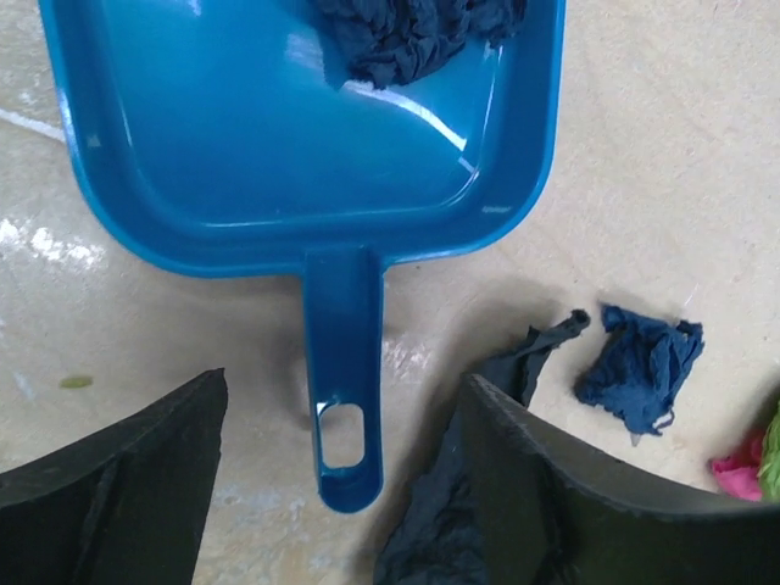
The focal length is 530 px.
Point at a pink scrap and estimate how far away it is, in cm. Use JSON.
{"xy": [736, 468], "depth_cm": 22.3}
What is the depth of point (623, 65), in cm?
15.9
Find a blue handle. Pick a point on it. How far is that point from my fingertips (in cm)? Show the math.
Where the fingertips would meet: pixel (341, 383), depth ≈ 14.8 cm
Blue handle: pixel (341, 271), depth ≈ 12.9 cm
Ahead = object depth − fingertip depth = 12.9 − 14.8 = -1.9 cm
Right of the fingertips ≈ 0.1 cm
Down from the fingertips ≈ -3.1 cm
Straight-line distance = √(ahead² + right² + down²) = √((-1.9)² + 0.1² + (-3.1)²) = 3.6 cm
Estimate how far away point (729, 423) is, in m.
0.22
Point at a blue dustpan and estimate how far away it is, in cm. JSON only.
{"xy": [263, 170], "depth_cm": 14.0}
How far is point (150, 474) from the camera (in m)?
0.09
